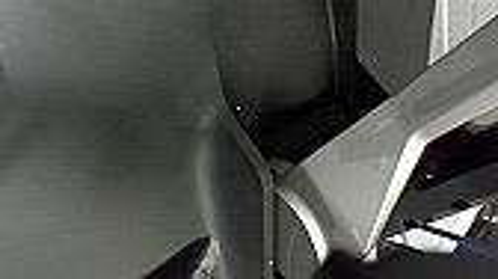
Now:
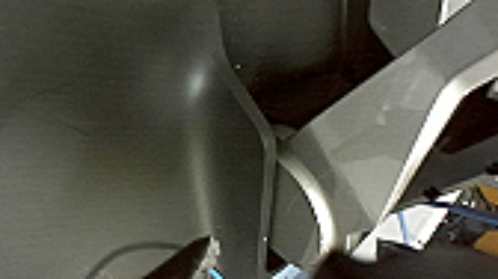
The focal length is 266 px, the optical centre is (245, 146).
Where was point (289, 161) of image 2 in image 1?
[286, 193]
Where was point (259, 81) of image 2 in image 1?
[258, 119]
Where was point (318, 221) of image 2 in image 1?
[315, 248]
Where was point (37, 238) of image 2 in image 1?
[72, 268]
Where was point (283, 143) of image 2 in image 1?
[280, 178]
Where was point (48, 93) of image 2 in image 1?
[84, 149]
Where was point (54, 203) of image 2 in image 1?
[87, 237]
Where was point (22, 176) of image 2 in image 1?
[62, 216]
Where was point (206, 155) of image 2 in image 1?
[212, 190]
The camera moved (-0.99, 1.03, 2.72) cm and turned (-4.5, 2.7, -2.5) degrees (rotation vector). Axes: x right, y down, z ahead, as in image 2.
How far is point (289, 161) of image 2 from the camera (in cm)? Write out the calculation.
Same point in image 1: (286, 193)
Lens distortion: small
Corrected for the turn = (286, 193) rotated by (4.5, -2.7, 2.5) degrees = (271, 173)
Disparity in x = 271 - 289 = -18 px
Pixels from centre = 271 - 245 = 26 px
Depth = (focal length · move right - pixels from centre · move ahead) / disparity = (266 · (-0.99) - 26 · 2.72) / (-18) = (-263.34 - 70.72) / (-18) = -334.06 / (-18) = 18.6 cm
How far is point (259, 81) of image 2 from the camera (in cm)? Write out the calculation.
Same point in image 1: (258, 119)
Lens distortion: small
Corrected for the turn = (258, 119) rotated by (4.5, -2.7, 2.5) degrees = (247, 98)
Disparity in y = 98 - 81 = 17 px
Pixels from centre = 98 - 146 = -48 px
Depth = (focal length · move down - pixels from centre · move ahead) / disparity = (266 · 1.03 - (-48) · 2.72) / 17 = (273.98 - (-130.56)) / 17 = 404.54 / 17 = 23.8 cm
